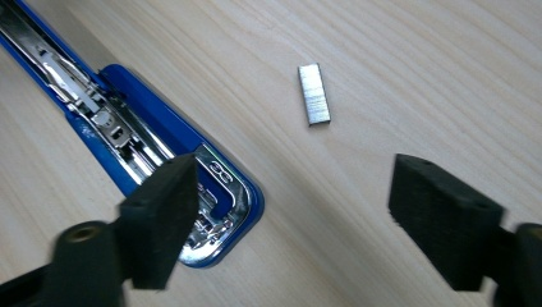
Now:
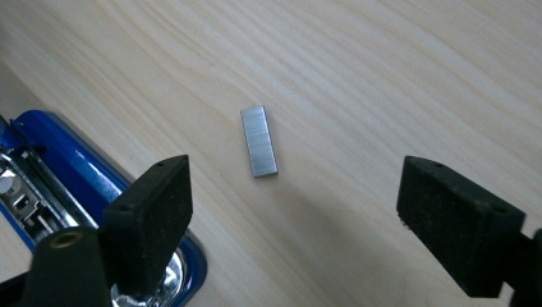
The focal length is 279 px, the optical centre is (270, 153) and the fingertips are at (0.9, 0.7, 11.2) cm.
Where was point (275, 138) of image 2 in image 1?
[328, 93]
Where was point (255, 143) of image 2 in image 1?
[310, 96]
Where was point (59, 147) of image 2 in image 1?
[137, 95]
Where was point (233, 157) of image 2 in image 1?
[289, 108]
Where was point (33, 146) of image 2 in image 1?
[119, 92]
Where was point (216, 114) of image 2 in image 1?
[273, 71]
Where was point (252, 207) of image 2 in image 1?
[305, 152]
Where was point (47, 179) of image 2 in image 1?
[133, 118]
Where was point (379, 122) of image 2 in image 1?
[422, 81]
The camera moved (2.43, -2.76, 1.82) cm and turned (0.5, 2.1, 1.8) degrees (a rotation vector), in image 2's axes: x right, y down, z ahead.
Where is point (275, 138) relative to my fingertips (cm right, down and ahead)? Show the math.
Match in image 1: (328, 93)
Lens distortion: small
With the camera's turn undone = (328, 93) rotated by (-0.5, -2.1, -1.8) degrees = (315, 94)
Disparity in y = 94 - 138 = -44 px
Pixels from centre = 94 - 153 = -59 px
Depth = (focal length * move down - pixels from centre * move ahead) / disparity = (279 * (-2.76) - (-59) * 1.82) / (-44) = (-770.04 - (-107.38)) / (-44) = -662.66 / (-44) = 15.1 cm
Right of the camera = (x - centre x) * depth / focal length = (275 - 270) * 15.1 / 279 = 0.3 cm
Down from the camera = (y - centre y) * depth / focal length = (138 - 153) * 15.1 / 279 = -0.8 cm
From the fingertips = (right, down, depth) - fingertips = (0.3, -0.8, 15.1) - (0.9, 0.7, 11.2) = (-0.6, -1.5, 3.9) cm
Is that point where the fingertips would close? no
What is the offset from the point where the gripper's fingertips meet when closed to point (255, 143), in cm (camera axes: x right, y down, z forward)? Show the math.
Match in image 1: (310, 96)
Lens distortion: small
With the camera's turn undone = (310, 96) rotated by (-0.5, -2.1, -1.8) degrees = (298, 98)
Disparity in y = 98 - 143 = -45 px
Pixels from centre = 98 - 153 = -55 px
Depth = (focal length * move down - pixels from centre * move ahead) / disparity = (279 * (-2.76) - (-55) * 1.82) / (-45) = (-770.04 - (-100.1)) / (-45) = -669.94 / (-45) = 14.9 cm
Right of the camera = (x - centre x) * depth / focal length = (255 - 270) * 14.9 / 279 = -0.8 cm
Down from the camera = (y - centre y) * depth / focal length = (143 - 153) * 14.9 / 279 = -0.5 cm
From the fingertips = (right, down, depth) - fingertips = (-0.8, -0.5, 14.9) - (0.9, 0.7, 11.2) = (-1.7, -1.2, 3.7) cm
Is that point where the fingertips would close? no
